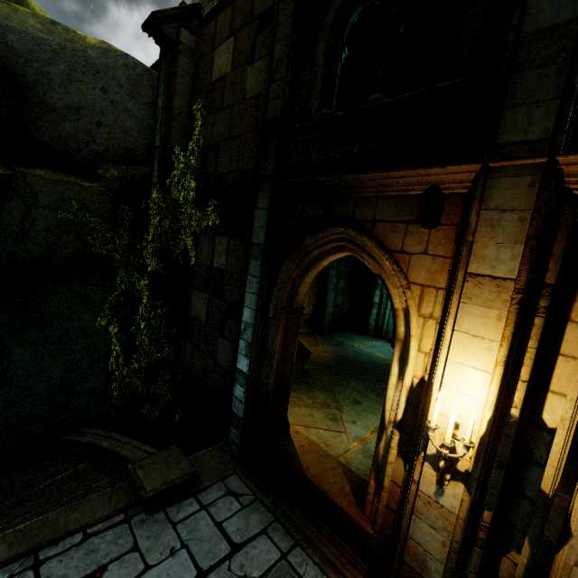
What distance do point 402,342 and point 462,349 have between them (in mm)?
785

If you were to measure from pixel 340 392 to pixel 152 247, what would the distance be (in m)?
7.13

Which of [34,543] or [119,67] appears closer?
[34,543]

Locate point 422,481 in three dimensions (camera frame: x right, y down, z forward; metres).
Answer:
(1.56, 2.26, 3.39)

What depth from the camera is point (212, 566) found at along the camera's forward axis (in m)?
3.99

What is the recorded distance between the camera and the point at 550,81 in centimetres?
260

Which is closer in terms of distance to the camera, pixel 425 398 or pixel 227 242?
pixel 425 398

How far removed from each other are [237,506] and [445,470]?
3.62m

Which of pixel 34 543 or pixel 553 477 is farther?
pixel 34 543

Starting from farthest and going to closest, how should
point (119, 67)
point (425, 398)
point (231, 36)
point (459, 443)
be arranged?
point (119, 67) → point (231, 36) → point (425, 398) → point (459, 443)

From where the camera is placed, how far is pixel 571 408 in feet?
9.18

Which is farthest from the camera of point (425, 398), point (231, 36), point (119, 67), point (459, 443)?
point (119, 67)

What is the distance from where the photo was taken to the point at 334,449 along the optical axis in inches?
252

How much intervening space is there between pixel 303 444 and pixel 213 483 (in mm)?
1789

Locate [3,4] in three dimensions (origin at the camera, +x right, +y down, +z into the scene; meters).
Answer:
(-7.75, -7.71, 7.84)

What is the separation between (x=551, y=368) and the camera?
9.55 feet

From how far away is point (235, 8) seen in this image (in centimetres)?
652

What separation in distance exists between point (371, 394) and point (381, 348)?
5480mm

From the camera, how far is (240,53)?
6.37 meters

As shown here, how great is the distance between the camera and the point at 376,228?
13.1 feet

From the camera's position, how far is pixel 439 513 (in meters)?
3.25

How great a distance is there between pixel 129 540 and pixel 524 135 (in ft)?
22.8

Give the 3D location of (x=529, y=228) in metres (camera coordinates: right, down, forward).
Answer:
(2.23, -0.56, 2.68)
